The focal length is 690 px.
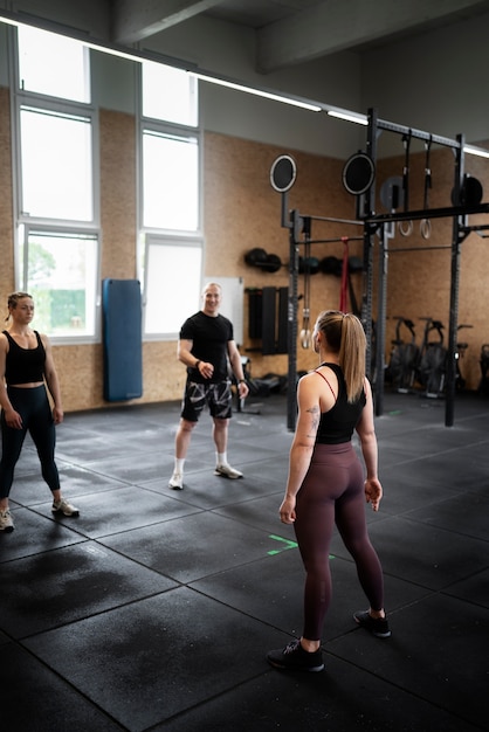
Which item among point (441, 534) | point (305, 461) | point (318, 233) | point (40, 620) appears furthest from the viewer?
point (318, 233)

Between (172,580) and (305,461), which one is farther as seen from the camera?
(172,580)

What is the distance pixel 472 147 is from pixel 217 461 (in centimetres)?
516

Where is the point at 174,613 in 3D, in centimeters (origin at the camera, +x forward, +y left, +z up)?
(312, 31, -112)

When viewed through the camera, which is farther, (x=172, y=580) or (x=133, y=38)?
(x=133, y=38)

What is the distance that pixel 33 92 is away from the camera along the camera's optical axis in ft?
27.1

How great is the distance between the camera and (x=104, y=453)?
6.47 meters

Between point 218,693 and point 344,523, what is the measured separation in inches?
30.1

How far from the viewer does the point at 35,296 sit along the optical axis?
859 cm

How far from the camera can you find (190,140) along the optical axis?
9836 millimetres

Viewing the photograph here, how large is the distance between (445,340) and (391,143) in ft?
11.7

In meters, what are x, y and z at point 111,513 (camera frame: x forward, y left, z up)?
(4.55, 0.88, -0.98)

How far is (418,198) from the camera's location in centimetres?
1154

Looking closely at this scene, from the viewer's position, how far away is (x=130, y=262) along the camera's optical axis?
9359mm

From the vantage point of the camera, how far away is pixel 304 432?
247cm

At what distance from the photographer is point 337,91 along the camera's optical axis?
11.7 meters

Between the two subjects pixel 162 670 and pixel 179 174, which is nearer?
pixel 162 670

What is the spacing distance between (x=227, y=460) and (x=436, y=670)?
3.60 meters

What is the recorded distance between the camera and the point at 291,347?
7.24 meters

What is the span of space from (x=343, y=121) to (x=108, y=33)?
4.72m

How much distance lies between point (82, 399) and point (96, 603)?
6036 mm

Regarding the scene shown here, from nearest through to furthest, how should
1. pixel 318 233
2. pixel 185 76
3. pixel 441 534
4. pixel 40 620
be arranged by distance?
1. pixel 40 620
2. pixel 441 534
3. pixel 185 76
4. pixel 318 233

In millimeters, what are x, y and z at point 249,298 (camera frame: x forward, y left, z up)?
(10805, -82, 1053)
